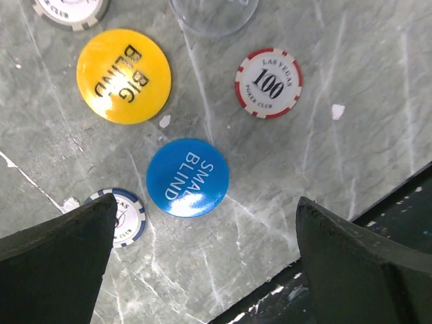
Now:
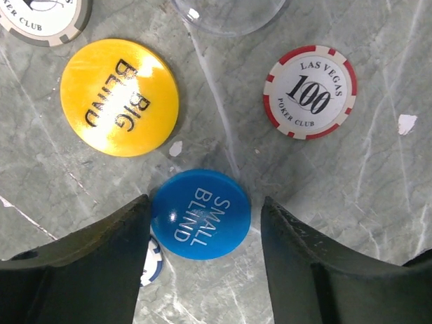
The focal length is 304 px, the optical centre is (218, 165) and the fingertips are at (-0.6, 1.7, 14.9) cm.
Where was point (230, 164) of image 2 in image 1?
[207, 136]
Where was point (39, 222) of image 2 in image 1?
[38, 183]
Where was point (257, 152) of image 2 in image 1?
[229, 127]
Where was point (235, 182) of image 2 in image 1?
[217, 150]
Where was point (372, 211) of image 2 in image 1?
[315, 181]
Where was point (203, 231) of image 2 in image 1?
[189, 191]
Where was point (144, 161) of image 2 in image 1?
[138, 131]
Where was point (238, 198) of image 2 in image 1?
[220, 162]
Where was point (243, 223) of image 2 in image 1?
[222, 185]
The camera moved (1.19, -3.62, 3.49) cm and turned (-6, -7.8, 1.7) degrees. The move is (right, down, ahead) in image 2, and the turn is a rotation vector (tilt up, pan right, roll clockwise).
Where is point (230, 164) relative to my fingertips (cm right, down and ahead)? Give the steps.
In image 1: (207, 136)
Lens distortion: small
With the camera's turn undone = (207, 136) rotated by (6, 7.8, -1.7) degrees = (247, 103)
Shift in y = 103 - 164 = -61 px
Pixels from centre = 103 - 165 = -62 px
Depth = (focal length * move down - pixels from centre * move ahead) / shift = (304 * (-3.62) - (-62) * 3.49) / (-61) = (-1100.48 - (-216.38)) / (-61) = -884.1 / (-61) = 14.5 cm
Right of the camera = (x - centre x) * depth / focal length = (230 - 218) * 14.5 / 304 = 0.6 cm
Down from the camera = (y - centre y) * depth / focal length = (164 - 165) * 14.5 / 304 = 0.0 cm
From the fingertips = (right, down, depth) - fingertips = (0.6, 0.0, 14.5) - (-0.6, 1.7, 14.9) = (1.2, -1.7, -0.4) cm
Would the fingertips close on that exact spot? maybe
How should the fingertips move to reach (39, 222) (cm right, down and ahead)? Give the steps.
In image 1: (38, 183)
Lens distortion: small
With the camera's turn undone = (38, 183) rotated by (6, 7.8, -1.7) degrees = (90, 155)
Shift in y = 155 - 222 = -67 px
Pixels from centre = 155 - 165 = -10 px
Depth = (focal length * move down - pixels from centre * move ahead) / shift = (304 * (-3.62) - (-10) * 3.49) / (-67) = (-1100.48 - (-34.9)) / (-67) = -1065.58 / (-67) = 15.9 cm
Right of the camera = (x - centre x) * depth / focal length = (39 - 218) * 15.9 / 304 = -9.4 cm
Down from the camera = (y - centre y) * depth / focal length = (222 - 165) * 15.9 / 304 = 3.0 cm
From the fingertips = (right, down, depth) - fingertips = (-9.4, 3.0, 15.9) - (-0.6, 1.7, 14.9) = (-8.8, 1.3, 1.0) cm
Would the fingertips close on that exact spot? no
